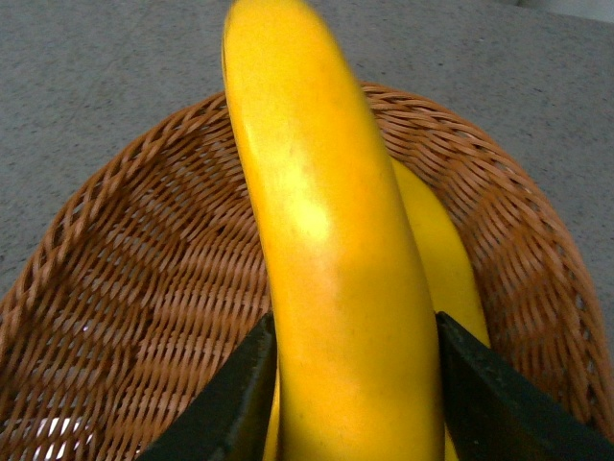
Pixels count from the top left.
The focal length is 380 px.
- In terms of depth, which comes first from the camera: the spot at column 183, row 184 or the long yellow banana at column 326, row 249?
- The long yellow banana at column 326, row 249
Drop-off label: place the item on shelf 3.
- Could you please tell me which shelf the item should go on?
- Shelf 3
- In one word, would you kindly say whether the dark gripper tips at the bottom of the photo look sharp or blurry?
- Blurry
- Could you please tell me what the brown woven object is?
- It appears to be a wicker basket.
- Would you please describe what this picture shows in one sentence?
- A dark gripper is around a long, smooth yellow object that looks like a banana, above a brown woven basket with more yellow visible inside, on a grey speckled surface.
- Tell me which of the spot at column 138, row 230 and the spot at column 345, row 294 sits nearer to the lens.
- The spot at column 345, row 294
